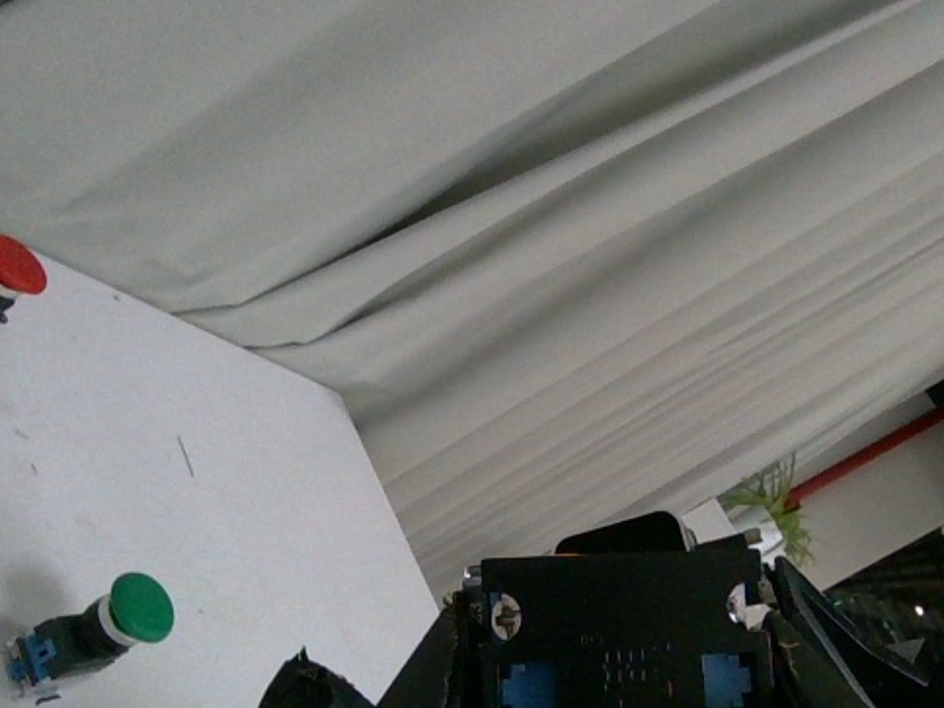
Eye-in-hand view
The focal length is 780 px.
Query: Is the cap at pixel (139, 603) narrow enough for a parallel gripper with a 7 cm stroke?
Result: yes
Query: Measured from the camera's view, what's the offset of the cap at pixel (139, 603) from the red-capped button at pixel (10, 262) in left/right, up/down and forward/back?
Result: 9 cm right, then 18 cm down, then 4 cm back
